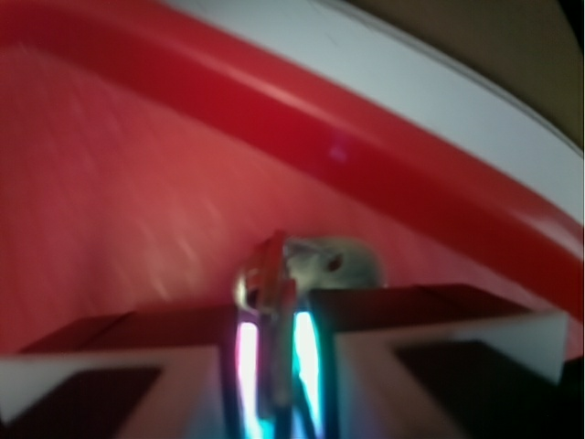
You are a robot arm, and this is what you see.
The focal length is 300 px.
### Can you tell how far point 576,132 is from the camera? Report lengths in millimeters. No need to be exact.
Roughly 103 millimetres from the viewpoint.

